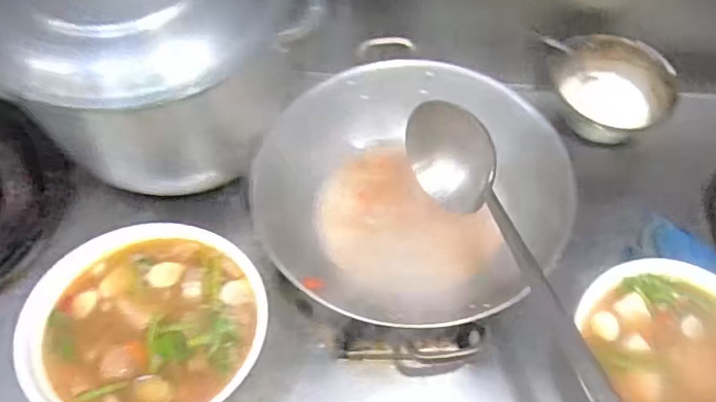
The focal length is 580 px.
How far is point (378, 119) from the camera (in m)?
0.646
